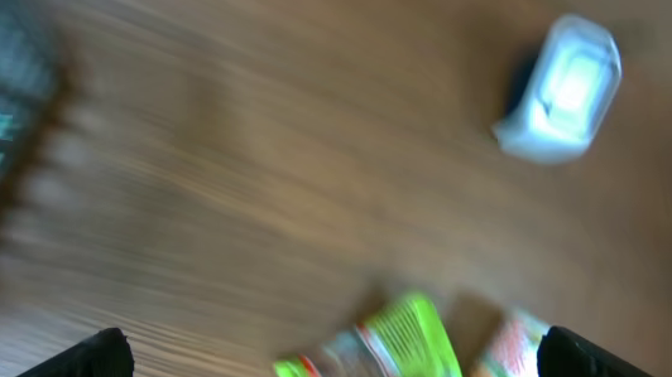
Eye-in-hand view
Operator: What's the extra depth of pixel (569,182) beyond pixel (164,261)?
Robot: 6.1 inches
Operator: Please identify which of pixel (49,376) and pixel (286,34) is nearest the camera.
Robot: pixel (49,376)
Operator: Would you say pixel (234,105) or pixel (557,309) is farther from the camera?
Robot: pixel (557,309)
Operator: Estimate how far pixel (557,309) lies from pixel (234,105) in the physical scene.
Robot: 18.3 inches
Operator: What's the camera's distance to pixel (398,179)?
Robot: 17.7 inches
